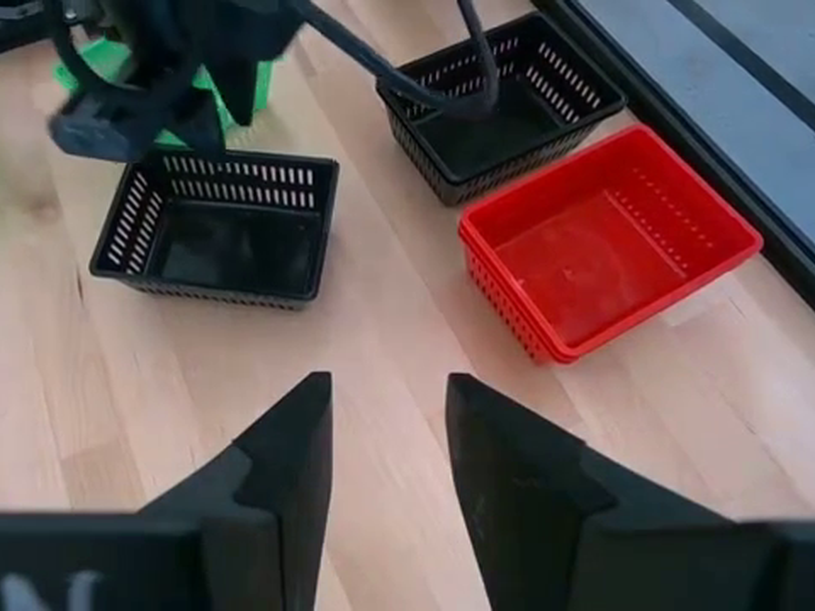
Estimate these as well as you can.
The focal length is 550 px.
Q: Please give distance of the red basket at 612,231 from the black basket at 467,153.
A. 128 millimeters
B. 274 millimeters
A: A
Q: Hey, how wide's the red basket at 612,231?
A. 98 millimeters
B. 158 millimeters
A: B
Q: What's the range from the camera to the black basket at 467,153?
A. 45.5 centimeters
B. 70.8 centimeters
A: A
